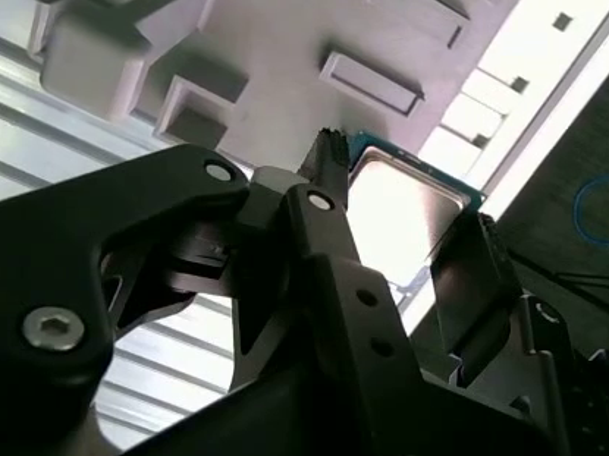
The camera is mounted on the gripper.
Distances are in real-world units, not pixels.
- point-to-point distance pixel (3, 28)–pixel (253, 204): 11.7 inches
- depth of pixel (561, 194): 50.3 inches
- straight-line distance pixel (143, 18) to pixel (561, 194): 49.0 inches
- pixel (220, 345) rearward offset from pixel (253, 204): 13.3 inches
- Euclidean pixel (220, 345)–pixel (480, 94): 10.4 inches
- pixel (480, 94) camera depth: 13.1 inches
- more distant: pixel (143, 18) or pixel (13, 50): pixel (13, 50)
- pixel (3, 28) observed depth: 13.5 inches
